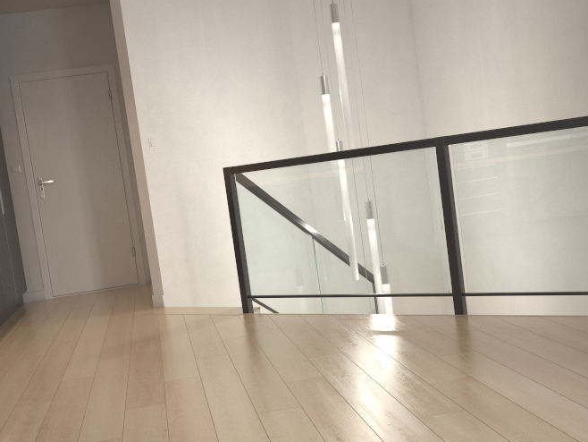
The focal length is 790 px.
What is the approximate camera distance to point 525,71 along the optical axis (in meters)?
5.90

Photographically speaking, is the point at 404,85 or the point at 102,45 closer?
the point at 102,45

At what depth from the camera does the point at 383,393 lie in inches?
127

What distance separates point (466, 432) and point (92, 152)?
5.57 meters

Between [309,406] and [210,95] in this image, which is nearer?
[309,406]

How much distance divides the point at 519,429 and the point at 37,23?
20.3ft

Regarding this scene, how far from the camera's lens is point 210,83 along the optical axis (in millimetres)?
6718

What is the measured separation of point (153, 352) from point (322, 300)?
6.43ft

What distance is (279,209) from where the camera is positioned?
203 inches

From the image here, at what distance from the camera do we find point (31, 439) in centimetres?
317

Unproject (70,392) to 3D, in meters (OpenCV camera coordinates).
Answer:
(-1.11, 0.85, 3.86)

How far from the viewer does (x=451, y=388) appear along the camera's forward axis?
3.19m

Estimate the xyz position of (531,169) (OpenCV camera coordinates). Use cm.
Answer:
(123, -27, 421)

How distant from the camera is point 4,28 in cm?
728

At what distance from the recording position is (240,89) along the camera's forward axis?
706 cm

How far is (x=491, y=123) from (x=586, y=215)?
2.61 m

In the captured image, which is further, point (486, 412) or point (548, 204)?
point (548, 204)

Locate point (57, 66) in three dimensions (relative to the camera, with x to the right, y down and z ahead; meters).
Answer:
(-2.23, -1.45, 7.38)

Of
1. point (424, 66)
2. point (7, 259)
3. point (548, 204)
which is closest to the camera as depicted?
point (548, 204)

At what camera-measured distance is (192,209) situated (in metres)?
6.43

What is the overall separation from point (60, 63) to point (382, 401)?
5.42 m

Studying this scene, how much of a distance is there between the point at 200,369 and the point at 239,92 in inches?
141

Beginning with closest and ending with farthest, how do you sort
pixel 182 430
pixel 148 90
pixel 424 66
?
pixel 182 430 → pixel 148 90 → pixel 424 66
